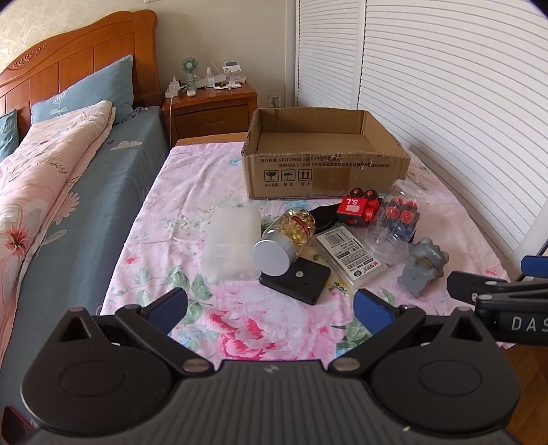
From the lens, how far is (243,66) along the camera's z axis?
1.337 meters

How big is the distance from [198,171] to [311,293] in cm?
32.1

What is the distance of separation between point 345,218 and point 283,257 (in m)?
0.134

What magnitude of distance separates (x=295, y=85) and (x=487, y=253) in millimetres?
1540

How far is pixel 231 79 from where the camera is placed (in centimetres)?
123.6

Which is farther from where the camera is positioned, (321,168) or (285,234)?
(321,168)

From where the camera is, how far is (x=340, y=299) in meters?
0.261

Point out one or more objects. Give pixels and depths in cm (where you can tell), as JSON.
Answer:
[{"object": "pink quilt", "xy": [41, 191]}, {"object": "frosted white container", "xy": [233, 243], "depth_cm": 27.1}, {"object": "silver cap", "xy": [284, 240], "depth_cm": 24.1}, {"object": "clear labelled case", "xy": [352, 255]}, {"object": "wooden nightstand", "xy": [212, 106], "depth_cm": 111.2}, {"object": "red toy train", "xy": [360, 207], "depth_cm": 31.6}]

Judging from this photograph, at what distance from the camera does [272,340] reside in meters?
0.229

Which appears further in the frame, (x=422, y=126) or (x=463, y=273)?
(x=422, y=126)

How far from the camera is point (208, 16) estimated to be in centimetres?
105.7

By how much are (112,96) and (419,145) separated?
1.273 m

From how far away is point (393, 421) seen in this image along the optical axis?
37 mm

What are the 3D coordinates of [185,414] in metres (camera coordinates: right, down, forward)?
(-0.018, 0.038, 0.041)

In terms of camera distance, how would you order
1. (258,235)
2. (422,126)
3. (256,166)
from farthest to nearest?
(422,126)
(256,166)
(258,235)

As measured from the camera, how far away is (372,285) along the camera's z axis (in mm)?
270

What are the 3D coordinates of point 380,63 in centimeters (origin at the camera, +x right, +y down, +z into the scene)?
(35.4, -53.9, 64.2)

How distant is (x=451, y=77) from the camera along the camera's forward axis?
411mm
